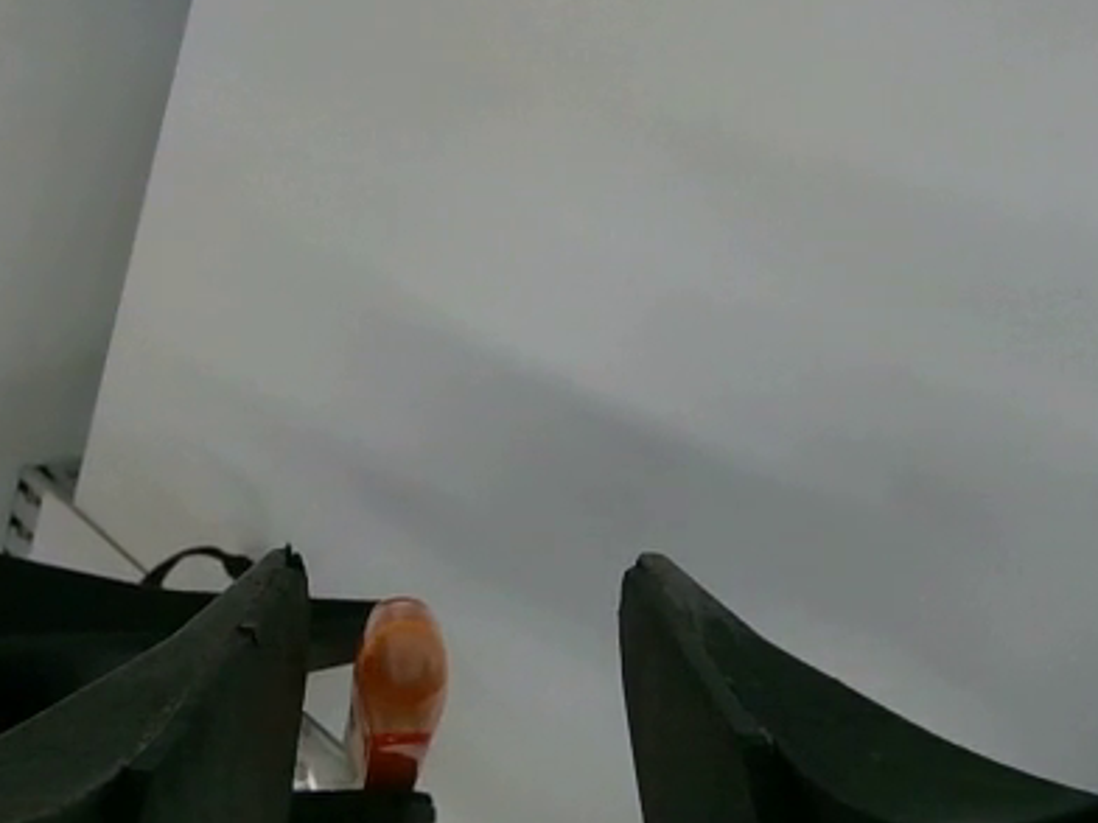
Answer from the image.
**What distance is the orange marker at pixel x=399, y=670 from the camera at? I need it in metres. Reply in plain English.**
About 0.148 m from the camera.

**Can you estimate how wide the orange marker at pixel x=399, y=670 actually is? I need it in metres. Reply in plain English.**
About 0.013 m, judging by the image.

